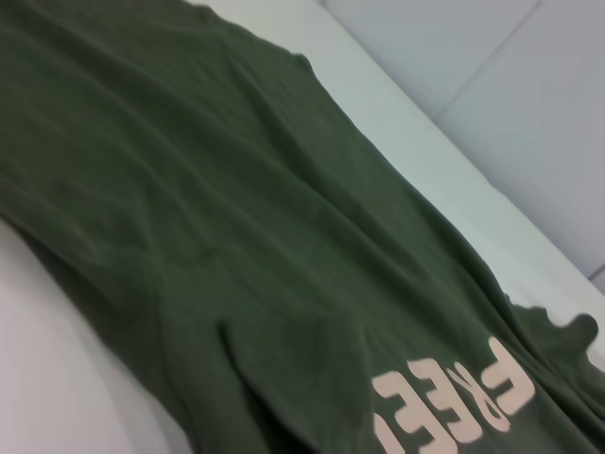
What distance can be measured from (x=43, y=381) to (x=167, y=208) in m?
0.133

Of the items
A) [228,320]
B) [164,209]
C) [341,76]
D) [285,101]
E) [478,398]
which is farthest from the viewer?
[341,76]

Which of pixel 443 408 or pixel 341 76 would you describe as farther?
pixel 341 76

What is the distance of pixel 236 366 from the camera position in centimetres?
24.8

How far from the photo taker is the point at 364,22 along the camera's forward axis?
3.938 feet

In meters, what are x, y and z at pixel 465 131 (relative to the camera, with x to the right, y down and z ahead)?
(0.305, -0.180, 1.047)

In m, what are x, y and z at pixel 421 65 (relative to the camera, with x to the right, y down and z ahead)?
(0.239, -0.319, 1.114)

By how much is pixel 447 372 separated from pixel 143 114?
252mm

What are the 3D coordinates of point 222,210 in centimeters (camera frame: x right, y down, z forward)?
(-4.4, -1.2, 34.1)

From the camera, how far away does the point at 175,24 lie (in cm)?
54.4

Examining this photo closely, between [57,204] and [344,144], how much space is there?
0.381 meters

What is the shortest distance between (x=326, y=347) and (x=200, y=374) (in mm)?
88

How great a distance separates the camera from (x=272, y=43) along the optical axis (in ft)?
2.328

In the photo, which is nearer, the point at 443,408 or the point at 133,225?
the point at 133,225

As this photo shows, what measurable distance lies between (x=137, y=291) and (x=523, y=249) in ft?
2.051

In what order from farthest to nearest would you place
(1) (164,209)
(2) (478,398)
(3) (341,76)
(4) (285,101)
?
(3) (341,76) > (4) (285,101) > (2) (478,398) > (1) (164,209)

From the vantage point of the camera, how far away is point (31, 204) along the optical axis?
24.3 centimetres

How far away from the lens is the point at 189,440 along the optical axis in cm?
20.8

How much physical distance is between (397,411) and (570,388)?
24.2 centimetres

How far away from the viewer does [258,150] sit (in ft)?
1.357

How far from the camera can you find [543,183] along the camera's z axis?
0.954 meters

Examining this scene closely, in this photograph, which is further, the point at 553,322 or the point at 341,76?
the point at 341,76

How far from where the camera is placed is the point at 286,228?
14.71 inches
